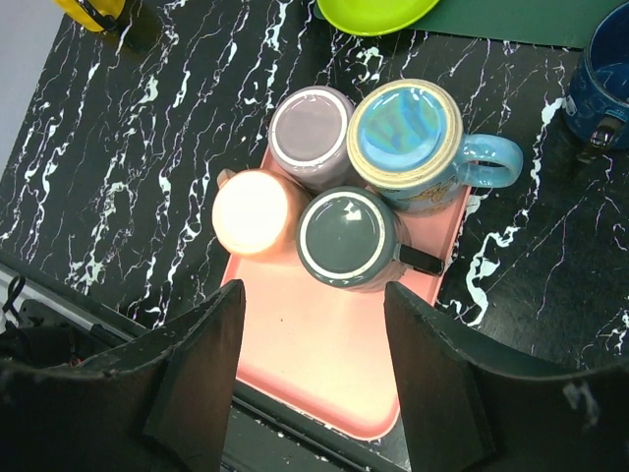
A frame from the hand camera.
Guess how far the surface at (240, 77) is from the lens. Answer in mm.
About 475 millimetres from the camera.
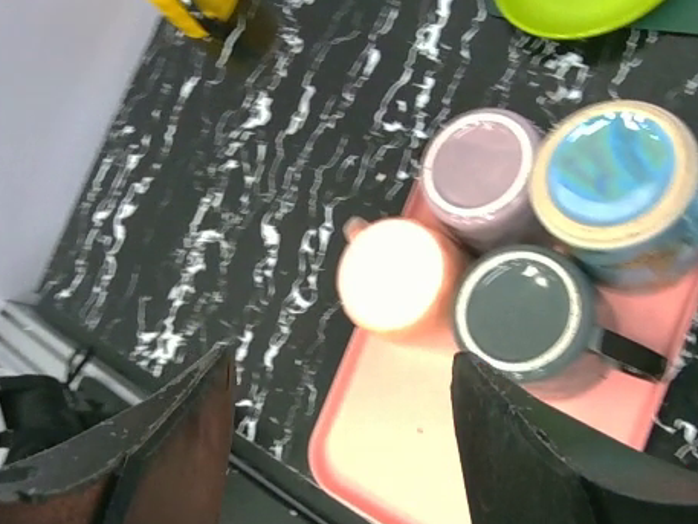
Guess how far the surface at (468, 216) is from the lens. Answer in mm.
About 376 millimetres from the camera.
